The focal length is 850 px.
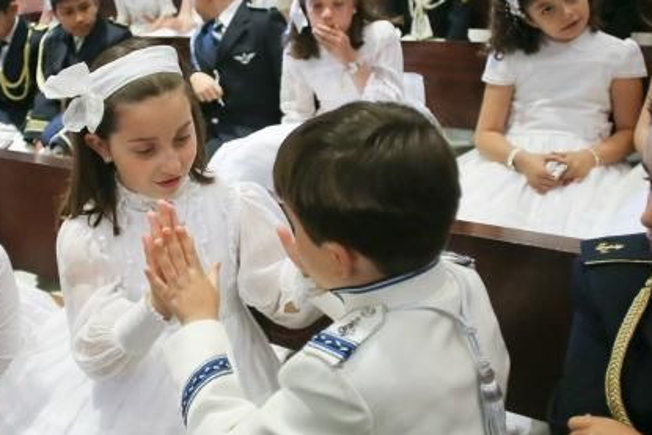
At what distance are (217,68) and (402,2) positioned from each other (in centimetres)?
188

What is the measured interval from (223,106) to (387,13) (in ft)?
6.93

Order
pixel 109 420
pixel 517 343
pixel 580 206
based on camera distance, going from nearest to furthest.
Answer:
pixel 109 420, pixel 517 343, pixel 580 206

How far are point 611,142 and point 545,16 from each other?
0.49 m

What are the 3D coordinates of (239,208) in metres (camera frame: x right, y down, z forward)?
(-0.21, -0.02, 2.02)

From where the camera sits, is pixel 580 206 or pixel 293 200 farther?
pixel 580 206

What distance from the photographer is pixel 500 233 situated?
212 cm

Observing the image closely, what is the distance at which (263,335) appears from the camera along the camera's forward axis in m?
2.03

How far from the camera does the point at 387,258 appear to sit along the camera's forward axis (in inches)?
51.0

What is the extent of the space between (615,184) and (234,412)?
209 centimetres

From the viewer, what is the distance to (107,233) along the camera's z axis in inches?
78.1

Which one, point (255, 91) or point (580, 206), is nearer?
point (580, 206)

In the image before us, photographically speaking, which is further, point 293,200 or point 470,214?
point 470,214

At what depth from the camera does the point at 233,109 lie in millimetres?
4104

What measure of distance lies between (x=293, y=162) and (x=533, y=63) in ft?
6.89

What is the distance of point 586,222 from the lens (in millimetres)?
2938

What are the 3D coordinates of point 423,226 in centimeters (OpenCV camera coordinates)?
(14, 1, 128)

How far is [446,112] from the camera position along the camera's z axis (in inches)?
166

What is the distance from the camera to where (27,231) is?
315cm

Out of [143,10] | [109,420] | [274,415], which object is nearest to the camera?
[274,415]

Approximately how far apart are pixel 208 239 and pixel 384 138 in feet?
2.72

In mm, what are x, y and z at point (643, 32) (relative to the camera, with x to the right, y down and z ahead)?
(1762, -1058, 5131)

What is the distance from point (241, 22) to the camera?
4.02 meters
